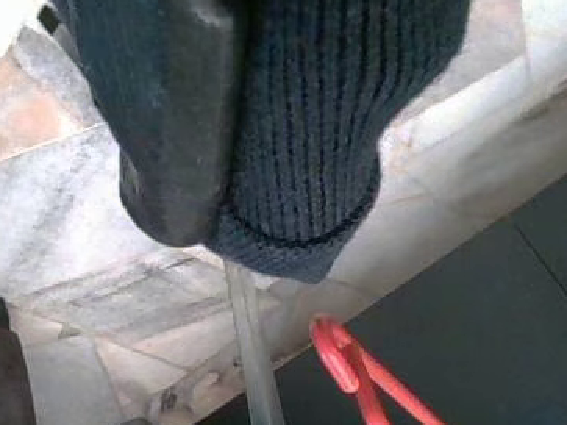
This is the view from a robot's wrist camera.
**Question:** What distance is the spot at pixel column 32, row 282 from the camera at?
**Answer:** Close to 1020 mm.

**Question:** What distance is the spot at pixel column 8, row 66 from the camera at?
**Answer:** Close to 775 mm.

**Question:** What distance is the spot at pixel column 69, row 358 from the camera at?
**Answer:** Close to 1183 mm.

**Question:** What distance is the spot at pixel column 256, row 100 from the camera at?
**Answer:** Close to 70 mm.

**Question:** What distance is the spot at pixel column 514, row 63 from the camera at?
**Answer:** Close to 999 mm.

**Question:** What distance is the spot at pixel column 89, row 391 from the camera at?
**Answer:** Close to 1273 mm.

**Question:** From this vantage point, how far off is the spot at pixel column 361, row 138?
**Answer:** Depth: 72 mm.

